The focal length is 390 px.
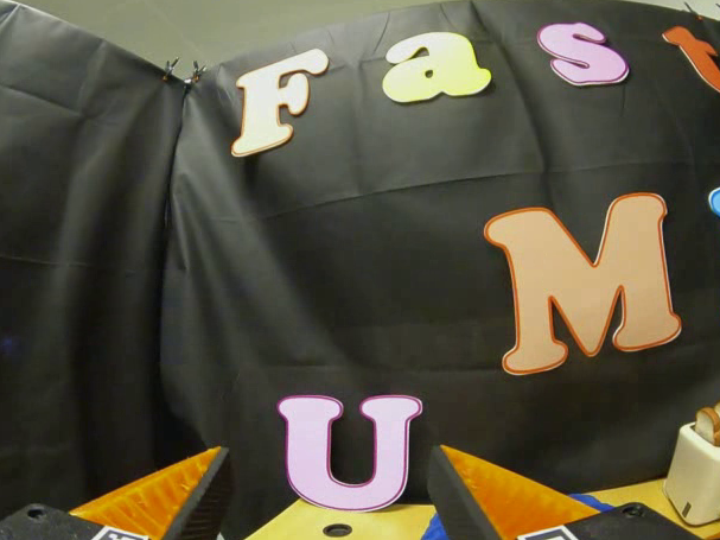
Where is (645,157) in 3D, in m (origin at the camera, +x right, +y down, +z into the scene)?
(0.571, -0.258, 0.565)

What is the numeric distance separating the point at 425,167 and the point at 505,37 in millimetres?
486

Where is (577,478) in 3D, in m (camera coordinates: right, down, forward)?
(0.427, 0.444, 0.536)

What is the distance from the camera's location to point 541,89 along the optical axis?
667 millimetres

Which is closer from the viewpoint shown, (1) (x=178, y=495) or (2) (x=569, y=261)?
(1) (x=178, y=495)

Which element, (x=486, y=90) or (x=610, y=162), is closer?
(x=610, y=162)

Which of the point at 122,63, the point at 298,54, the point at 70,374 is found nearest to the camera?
the point at 70,374

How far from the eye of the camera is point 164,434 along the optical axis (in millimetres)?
680

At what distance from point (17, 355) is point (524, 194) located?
0.935 meters

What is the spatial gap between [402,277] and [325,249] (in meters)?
0.163

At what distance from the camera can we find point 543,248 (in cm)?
59.1

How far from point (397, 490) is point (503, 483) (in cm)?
60.0

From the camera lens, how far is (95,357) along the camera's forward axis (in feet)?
1.867

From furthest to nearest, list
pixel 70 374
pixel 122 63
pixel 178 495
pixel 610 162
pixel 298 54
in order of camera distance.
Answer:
pixel 298 54
pixel 122 63
pixel 610 162
pixel 70 374
pixel 178 495

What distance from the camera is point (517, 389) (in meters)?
0.587

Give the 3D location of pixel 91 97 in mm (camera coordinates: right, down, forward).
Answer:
(-591, -452, 614)

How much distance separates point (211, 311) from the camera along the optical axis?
2.470ft

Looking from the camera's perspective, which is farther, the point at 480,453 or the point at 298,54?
the point at 298,54

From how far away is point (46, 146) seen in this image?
1.674ft

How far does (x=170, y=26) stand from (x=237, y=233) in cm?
118.1

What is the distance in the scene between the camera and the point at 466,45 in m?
0.742

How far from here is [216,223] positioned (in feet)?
2.638

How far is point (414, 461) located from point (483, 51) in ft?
3.323
